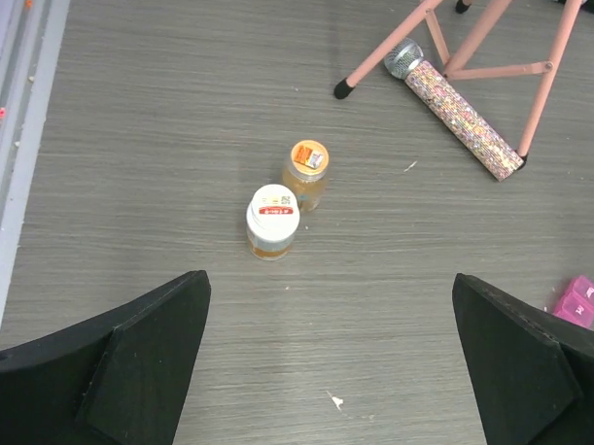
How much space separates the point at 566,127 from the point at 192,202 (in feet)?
1.740

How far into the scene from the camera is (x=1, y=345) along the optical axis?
41.6 centimetres

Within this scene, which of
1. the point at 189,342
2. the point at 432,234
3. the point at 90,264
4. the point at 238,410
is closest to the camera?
the point at 189,342

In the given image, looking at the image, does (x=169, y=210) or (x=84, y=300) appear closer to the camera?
(x=84, y=300)

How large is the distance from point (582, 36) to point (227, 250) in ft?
2.157

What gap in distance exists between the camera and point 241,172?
49.7 cm

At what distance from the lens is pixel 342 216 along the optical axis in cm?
49.4

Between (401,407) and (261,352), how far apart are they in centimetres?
15.9

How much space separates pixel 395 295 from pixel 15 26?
0.544 meters

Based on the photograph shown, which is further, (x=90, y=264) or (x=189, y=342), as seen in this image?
(x=90, y=264)

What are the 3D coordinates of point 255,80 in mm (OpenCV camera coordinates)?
(-52, -180, 540)

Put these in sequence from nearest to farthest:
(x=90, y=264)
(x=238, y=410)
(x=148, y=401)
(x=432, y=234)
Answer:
1. (x=148, y=401)
2. (x=238, y=410)
3. (x=90, y=264)
4. (x=432, y=234)

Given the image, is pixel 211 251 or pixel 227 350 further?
pixel 211 251

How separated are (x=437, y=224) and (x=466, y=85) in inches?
8.73

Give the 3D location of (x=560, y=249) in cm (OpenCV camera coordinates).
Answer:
(34.2, 3.5, 51.2)

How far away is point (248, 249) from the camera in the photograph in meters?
0.470

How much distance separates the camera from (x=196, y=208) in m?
0.478

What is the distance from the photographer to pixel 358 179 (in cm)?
51.1

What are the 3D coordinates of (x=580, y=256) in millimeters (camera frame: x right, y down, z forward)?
(371, 44, 513)

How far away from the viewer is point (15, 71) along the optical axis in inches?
19.89

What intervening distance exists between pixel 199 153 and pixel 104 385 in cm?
43.6

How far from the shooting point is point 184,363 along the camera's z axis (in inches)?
4.98

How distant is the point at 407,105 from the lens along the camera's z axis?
55.4 cm
